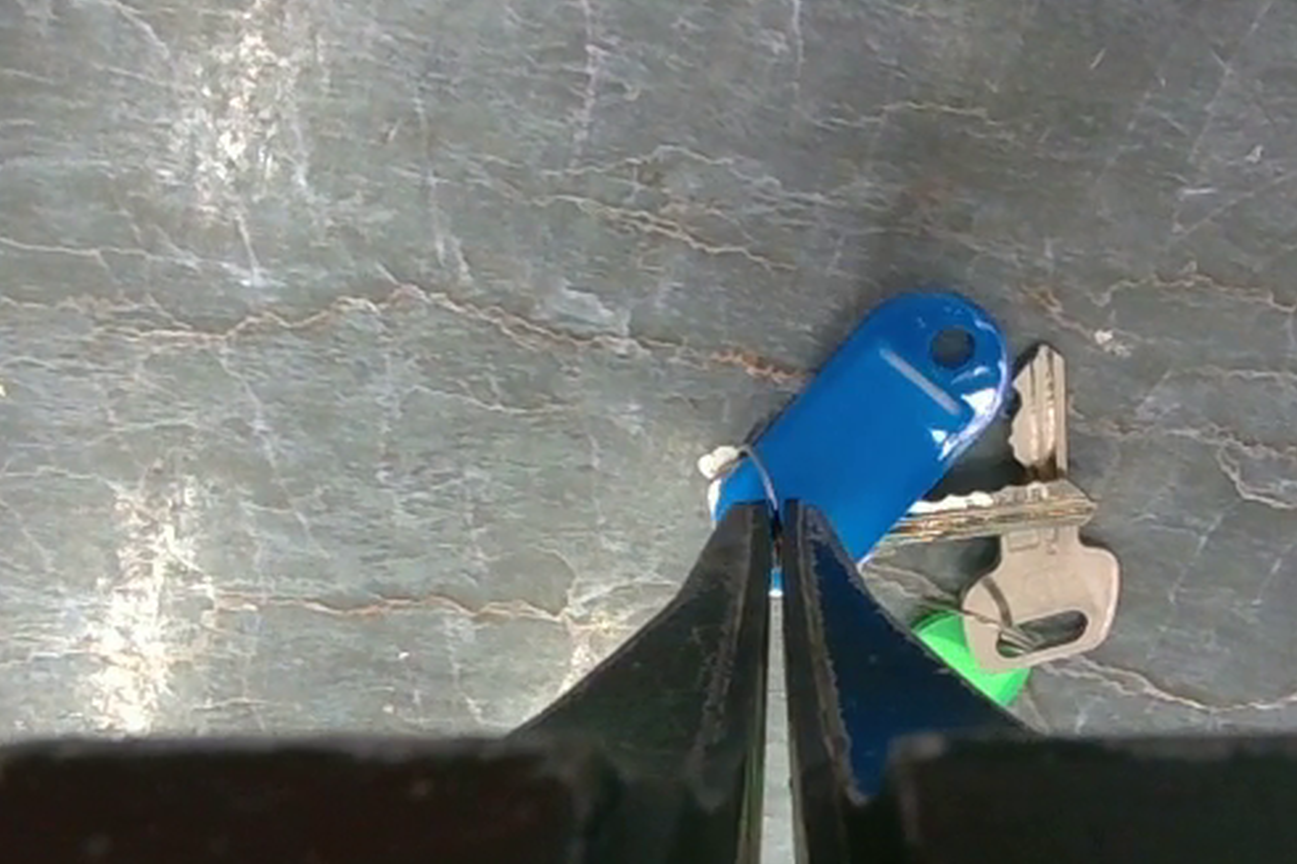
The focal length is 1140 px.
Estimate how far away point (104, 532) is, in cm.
16.0
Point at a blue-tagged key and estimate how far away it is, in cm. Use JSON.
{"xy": [899, 405], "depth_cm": 14.7}
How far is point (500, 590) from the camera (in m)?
0.17
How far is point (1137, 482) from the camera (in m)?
0.16
